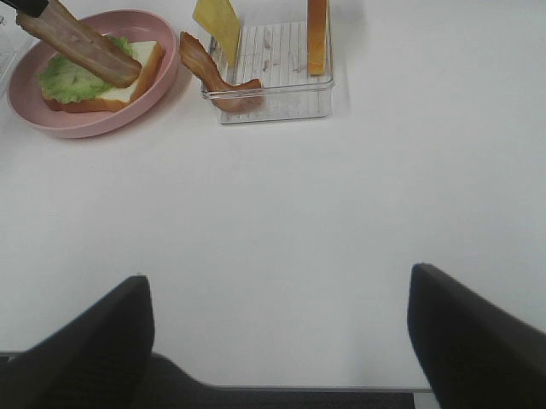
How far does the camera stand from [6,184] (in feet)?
1.491

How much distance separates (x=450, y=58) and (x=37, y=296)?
47.4 cm

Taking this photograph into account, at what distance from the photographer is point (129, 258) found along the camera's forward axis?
1.254 feet

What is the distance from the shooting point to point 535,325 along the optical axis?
1.004ft

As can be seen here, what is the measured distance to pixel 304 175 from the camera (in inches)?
16.06

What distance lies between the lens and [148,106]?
1.548ft

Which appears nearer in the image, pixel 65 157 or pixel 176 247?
pixel 176 247

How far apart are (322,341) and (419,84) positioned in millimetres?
288

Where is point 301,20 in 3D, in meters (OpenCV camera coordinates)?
(0.037, -0.214, 0.547)

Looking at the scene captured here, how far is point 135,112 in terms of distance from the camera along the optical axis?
46.3 centimetres

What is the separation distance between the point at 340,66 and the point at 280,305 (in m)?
0.287

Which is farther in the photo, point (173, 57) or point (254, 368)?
point (173, 57)

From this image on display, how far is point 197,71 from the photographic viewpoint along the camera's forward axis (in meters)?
0.415

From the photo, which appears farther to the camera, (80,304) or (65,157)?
(65,157)

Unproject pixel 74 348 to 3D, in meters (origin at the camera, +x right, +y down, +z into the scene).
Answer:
(-0.037, 0.030, 0.081)

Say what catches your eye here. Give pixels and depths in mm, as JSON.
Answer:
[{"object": "worktop", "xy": [341, 214], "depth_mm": 378}]

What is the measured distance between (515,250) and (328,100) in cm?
21.3

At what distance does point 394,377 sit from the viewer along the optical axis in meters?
0.299
